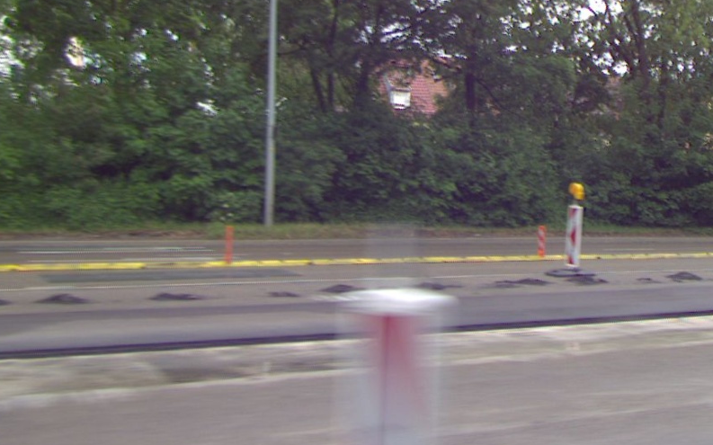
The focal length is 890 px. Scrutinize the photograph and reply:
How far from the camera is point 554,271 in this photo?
50.2 ft

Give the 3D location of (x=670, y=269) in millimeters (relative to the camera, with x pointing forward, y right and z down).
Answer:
(15930, 5831, 850)

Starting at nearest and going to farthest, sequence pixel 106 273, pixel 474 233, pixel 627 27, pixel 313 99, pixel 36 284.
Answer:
pixel 36 284 → pixel 106 273 → pixel 474 233 → pixel 313 99 → pixel 627 27

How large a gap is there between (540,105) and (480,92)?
18.7 ft

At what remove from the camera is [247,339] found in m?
8.95

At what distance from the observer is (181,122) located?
24359mm

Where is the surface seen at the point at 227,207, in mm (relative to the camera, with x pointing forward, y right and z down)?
(24520, -3435, -400)

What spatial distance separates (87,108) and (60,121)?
1031 millimetres

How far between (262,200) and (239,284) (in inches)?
475

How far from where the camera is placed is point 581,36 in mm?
41225

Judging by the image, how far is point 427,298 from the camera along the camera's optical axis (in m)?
11.5

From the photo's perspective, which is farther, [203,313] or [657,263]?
[657,263]

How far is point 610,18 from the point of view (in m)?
35.2

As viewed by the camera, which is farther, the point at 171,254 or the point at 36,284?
the point at 171,254

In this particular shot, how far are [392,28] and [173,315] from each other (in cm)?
1856

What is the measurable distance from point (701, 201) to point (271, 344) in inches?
1057

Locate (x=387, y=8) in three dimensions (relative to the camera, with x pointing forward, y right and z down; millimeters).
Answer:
(26938, 989, -6267)

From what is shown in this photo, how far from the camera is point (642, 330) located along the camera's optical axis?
31.8 feet

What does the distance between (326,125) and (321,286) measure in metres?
14.4

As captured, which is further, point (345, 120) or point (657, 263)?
point (345, 120)

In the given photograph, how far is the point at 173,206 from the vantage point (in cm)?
2473

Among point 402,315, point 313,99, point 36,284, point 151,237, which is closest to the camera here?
point 402,315

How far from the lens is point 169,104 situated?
83.1 ft
